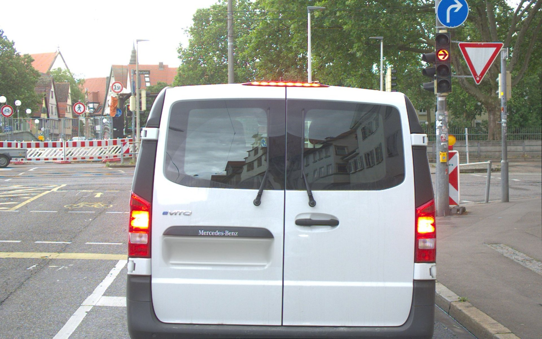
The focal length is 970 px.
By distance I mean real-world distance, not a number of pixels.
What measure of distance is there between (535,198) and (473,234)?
8.31m

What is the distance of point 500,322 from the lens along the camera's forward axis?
788 cm

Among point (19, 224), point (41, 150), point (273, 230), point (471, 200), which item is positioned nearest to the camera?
point (273, 230)

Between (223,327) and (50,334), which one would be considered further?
(50,334)

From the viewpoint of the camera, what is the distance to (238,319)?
546cm

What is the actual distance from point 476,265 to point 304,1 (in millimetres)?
36582

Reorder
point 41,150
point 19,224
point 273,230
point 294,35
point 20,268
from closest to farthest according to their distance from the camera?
point 273,230 < point 20,268 < point 19,224 < point 41,150 < point 294,35

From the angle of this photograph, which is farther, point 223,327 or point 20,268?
point 20,268

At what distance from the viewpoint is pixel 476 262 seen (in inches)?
452

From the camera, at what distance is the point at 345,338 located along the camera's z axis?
5.45m

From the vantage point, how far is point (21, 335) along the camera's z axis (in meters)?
7.60

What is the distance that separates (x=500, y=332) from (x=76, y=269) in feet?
17.5

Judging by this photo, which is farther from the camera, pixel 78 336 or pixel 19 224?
pixel 19 224

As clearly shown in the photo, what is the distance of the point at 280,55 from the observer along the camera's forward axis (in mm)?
48191

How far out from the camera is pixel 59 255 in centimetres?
1216

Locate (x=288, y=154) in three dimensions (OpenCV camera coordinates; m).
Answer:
(0.11, -0.06, 5.37)

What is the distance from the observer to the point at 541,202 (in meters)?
20.5

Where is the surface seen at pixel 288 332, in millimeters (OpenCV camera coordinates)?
(107, 937, 5474)

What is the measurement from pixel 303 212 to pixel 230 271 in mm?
528

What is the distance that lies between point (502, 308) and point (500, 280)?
5.32ft

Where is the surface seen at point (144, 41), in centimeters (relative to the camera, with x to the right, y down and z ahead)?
(-521, -518, 4035)

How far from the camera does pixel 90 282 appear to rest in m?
10.2

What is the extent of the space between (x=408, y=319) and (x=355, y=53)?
45.0 meters
